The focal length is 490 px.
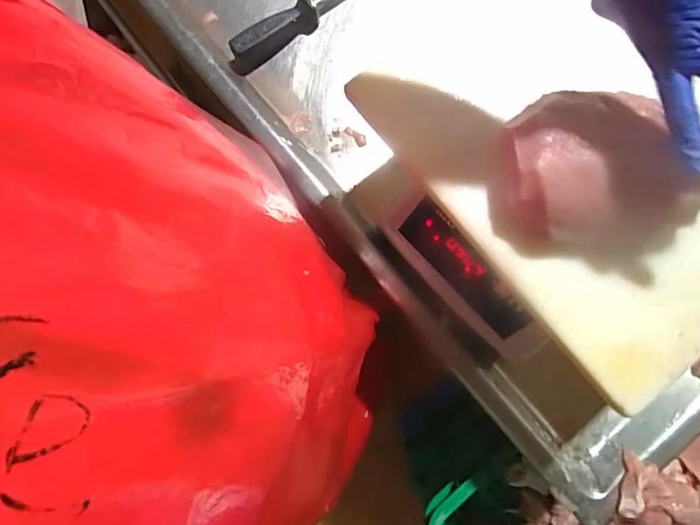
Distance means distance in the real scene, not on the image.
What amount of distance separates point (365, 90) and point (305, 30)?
0.270m

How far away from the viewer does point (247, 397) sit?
24.9 centimetres

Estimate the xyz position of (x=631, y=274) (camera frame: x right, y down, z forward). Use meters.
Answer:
(0.228, 0.010, 0.387)

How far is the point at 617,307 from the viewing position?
0.391m

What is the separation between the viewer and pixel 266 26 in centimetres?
62.1

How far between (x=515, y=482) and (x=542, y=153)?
2.226 ft

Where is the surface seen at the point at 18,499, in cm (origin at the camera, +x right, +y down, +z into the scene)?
(-9.2, 6.5, 14.6)

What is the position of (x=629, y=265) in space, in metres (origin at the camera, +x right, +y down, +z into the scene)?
(0.225, 0.002, 0.384)

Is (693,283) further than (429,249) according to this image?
No

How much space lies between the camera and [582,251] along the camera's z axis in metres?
0.388

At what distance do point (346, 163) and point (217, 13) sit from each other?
275 mm

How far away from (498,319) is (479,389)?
87 mm

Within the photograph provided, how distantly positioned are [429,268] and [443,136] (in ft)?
0.572

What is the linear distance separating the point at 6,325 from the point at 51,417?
31 mm

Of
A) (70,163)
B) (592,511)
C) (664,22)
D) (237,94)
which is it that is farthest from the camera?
(237,94)

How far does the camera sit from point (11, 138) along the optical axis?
6.52 inches

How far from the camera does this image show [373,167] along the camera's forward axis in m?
0.617

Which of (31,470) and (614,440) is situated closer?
(31,470)

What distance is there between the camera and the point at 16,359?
15.6cm

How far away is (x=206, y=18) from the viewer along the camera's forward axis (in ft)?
2.153

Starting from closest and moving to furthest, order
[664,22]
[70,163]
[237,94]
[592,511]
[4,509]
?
[4,509], [70,163], [664,22], [592,511], [237,94]

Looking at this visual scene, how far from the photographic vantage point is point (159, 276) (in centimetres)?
21.1
